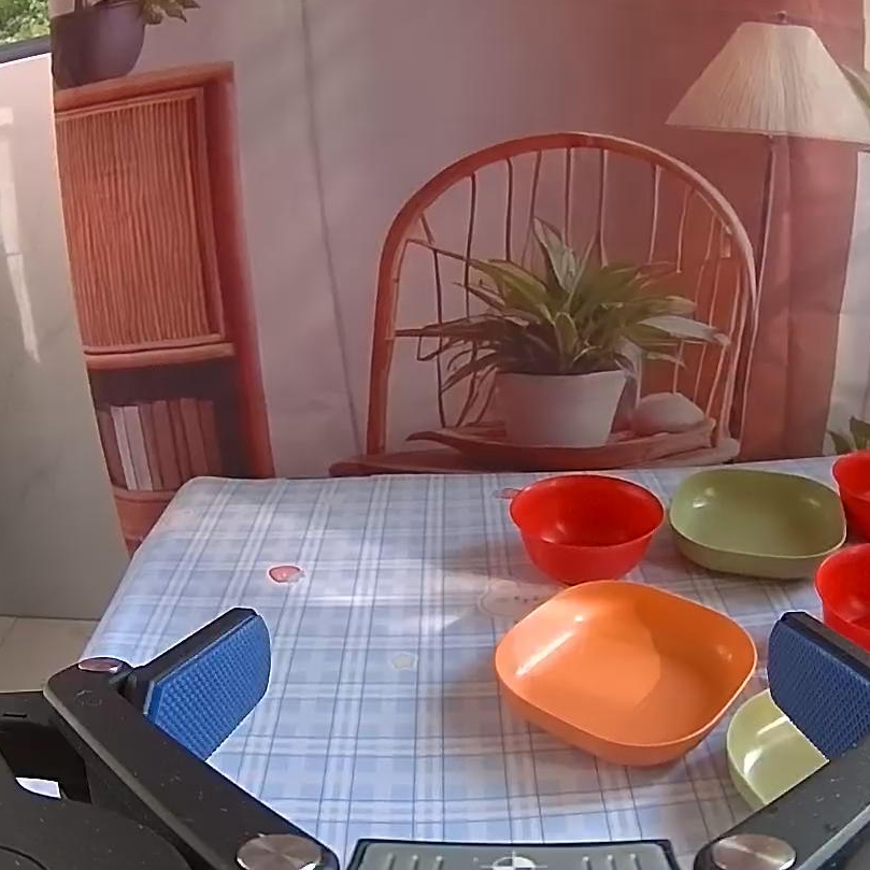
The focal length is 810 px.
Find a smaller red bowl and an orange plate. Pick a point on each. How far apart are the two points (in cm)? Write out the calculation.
Smaller red bowl: pixel (581, 517), depth ≈ 66.2 cm
Orange plate: pixel (628, 673), depth ≈ 50.6 cm
Gap across the image ≈ 8.8 cm
Depth gap = 66.2 - 50.6 = 15.6 cm
Total distance = sqrt(gap across the image^2 + depth gap^2) = sqrt(8.8^2 + 15.6^2) = 17.9 cm
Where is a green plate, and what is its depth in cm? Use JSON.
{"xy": [747, 523], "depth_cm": 68.0}
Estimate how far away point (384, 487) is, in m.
0.77
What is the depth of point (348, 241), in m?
0.79
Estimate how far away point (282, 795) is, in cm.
41.0
